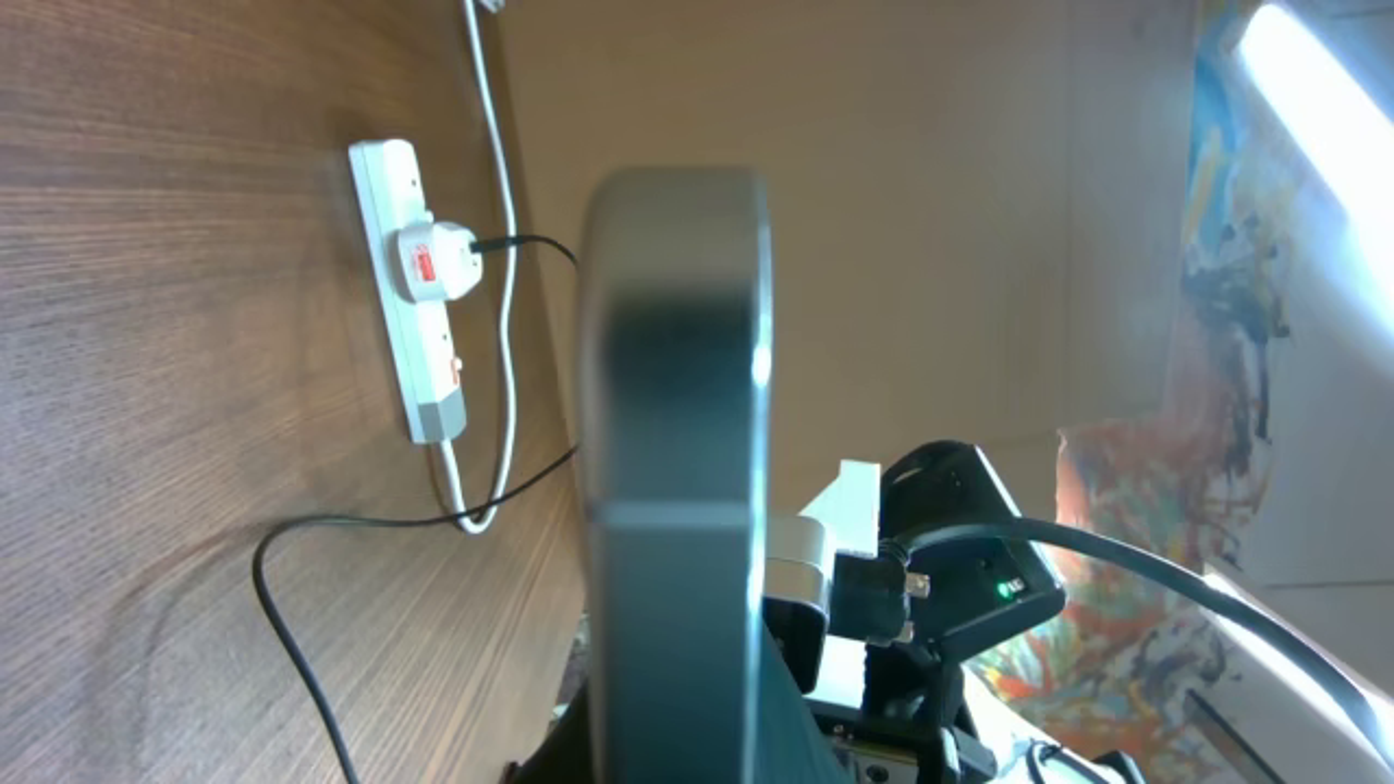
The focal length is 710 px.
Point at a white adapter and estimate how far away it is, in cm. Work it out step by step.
Location: (428, 268)
Edge pixels: (399, 140), (463, 429)
Span in the image = sqrt((463 - 399)^2 + (429 - 140)^2) = 296 px
Physical span ≈ 20.1 cm
Distance = focal length * physical span / span in the image = 710 * 20.1 / 296 = 48.2 cm
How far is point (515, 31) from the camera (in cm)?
77.0
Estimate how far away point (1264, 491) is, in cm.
251.0
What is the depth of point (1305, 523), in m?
2.528
